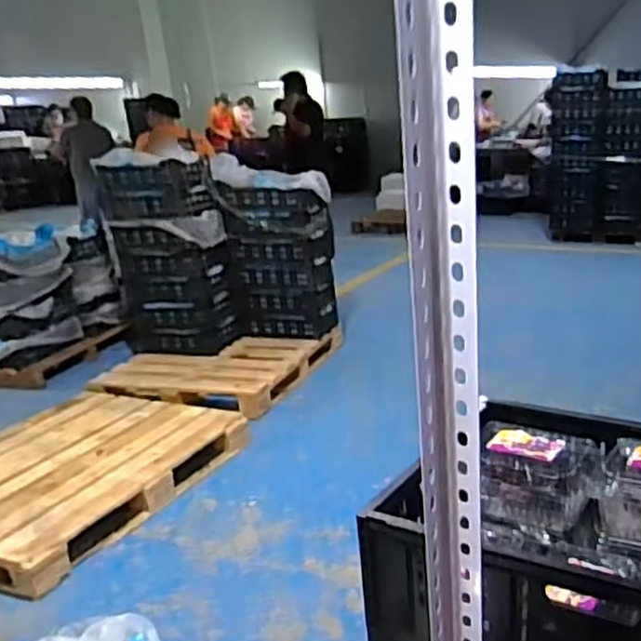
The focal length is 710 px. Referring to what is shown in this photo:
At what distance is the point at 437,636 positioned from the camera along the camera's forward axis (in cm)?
55.8

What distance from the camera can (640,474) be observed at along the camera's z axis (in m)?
0.923

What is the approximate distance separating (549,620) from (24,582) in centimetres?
221.8

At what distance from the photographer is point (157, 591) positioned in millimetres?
2462

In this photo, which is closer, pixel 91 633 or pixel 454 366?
pixel 454 366

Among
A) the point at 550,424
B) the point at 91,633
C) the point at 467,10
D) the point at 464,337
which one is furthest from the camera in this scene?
the point at 91,633

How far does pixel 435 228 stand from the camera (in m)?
0.461

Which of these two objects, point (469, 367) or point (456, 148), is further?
point (469, 367)

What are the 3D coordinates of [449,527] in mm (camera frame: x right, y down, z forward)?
(102, 162, 531)

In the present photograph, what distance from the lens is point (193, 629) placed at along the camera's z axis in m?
2.239

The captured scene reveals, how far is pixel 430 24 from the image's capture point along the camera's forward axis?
42.1 cm

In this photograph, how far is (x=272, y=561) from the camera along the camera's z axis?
2589 mm

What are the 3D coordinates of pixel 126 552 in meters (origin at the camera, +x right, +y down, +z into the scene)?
(-0.695, 0.870, 2.734)

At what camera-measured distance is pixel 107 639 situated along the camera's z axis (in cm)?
150.9

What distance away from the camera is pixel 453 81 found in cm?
42.5

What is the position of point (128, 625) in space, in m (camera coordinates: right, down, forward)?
(-0.390, 0.647, 1.534)

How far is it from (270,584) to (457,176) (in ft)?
7.422

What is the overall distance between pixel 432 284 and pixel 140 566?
2454 mm

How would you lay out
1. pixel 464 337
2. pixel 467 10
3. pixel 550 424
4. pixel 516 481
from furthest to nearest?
pixel 550 424 → pixel 516 481 → pixel 464 337 → pixel 467 10

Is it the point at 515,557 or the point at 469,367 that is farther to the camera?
the point at 515,557

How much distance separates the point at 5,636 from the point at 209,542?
0.696 metres

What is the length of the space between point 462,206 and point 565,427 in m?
0.774

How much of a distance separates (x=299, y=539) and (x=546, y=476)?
6.142 ft
